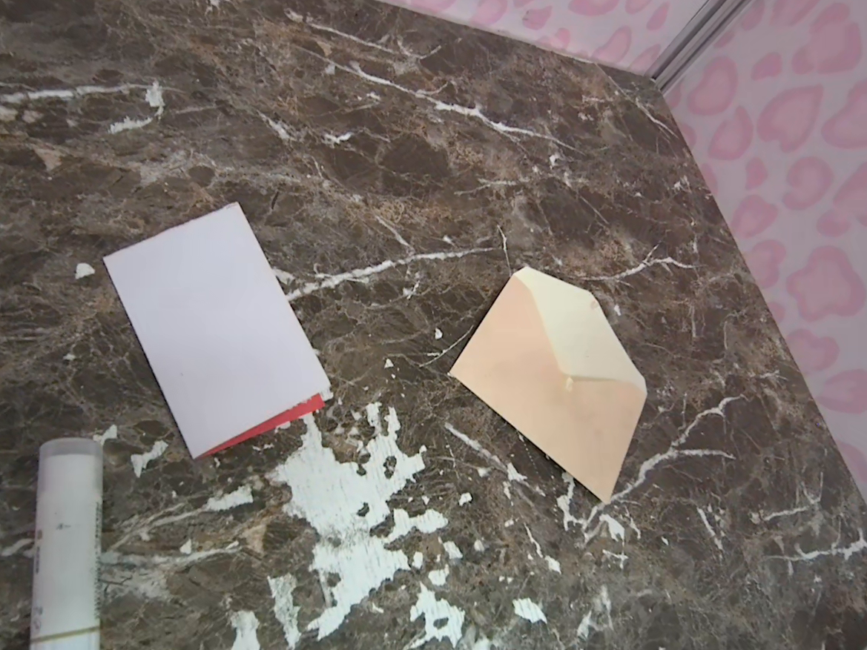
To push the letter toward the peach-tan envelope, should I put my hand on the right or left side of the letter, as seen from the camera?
left
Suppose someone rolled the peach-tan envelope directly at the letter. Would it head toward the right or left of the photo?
left
